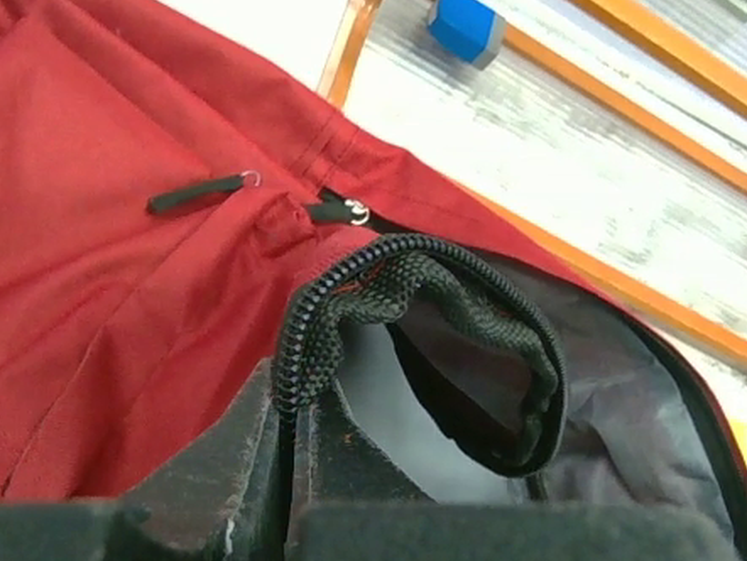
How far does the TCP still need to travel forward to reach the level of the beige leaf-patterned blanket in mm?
Not in view
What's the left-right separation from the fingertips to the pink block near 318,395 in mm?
No pink block in this image
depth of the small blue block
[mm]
517 mm
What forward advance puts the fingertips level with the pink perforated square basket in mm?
Pink perforated square basket not visible
